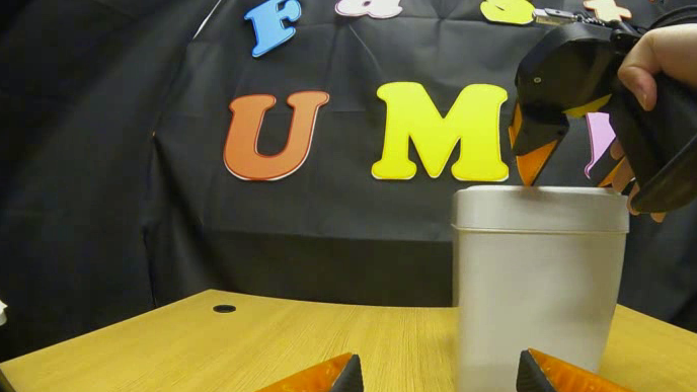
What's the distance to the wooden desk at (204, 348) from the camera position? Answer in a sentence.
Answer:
The distance between the camera and the wooden desk at (204, 348) comes out to 419mm.
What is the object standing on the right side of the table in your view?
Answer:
It is a white plastic bin with a lid.
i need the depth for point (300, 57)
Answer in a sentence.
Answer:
The range from the camera to point (300, 57) is 875mm.
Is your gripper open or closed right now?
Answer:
My gripper is open, with its two fingers spread apart.
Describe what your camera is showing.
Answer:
A white lidded bin stands on a light wooden table in front of a black cloth with colourful letters on it, while a hand at the right holds a black device with orange tips over the bin, and two orange-tipped gripper fingers show at the bottom edge.
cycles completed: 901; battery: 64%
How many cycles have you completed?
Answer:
901 cycles
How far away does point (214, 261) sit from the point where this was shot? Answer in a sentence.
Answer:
Point (214, 261) appears at a camera distance of 800mm.
